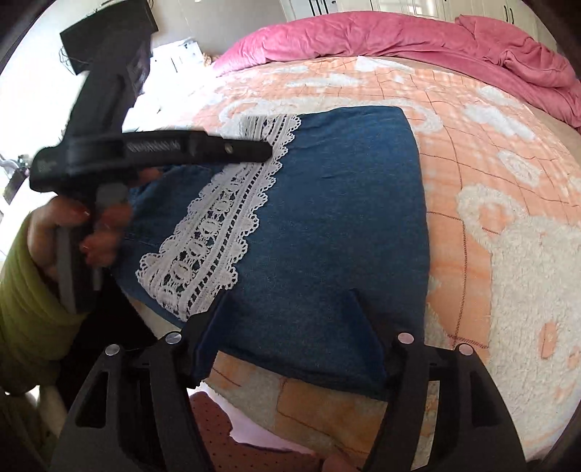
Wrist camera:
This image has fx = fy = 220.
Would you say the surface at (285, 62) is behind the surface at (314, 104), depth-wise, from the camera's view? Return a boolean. True
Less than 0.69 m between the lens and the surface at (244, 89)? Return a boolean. True
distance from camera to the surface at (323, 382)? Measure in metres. 0.090 m
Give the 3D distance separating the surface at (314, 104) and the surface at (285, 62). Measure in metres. 0.575 m
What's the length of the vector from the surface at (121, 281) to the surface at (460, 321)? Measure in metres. 0.240 m
